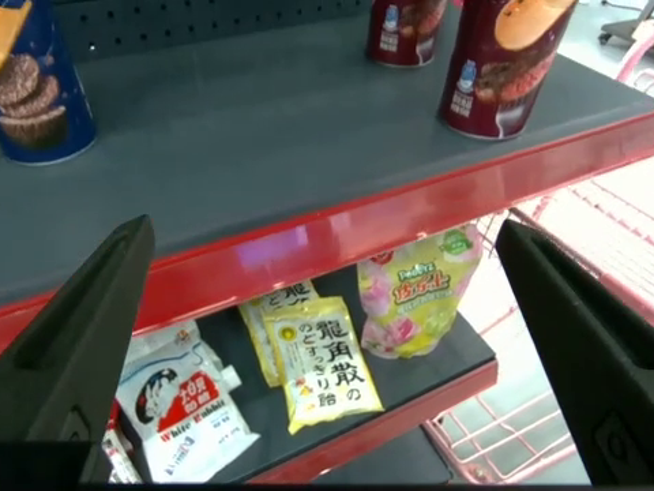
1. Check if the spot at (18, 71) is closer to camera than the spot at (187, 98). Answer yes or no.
Yes
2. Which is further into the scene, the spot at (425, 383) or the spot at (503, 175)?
spot at (425, 383)
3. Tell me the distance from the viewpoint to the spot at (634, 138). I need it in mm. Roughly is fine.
387
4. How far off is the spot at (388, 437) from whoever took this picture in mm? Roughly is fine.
632
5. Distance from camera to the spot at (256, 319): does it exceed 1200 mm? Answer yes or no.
No
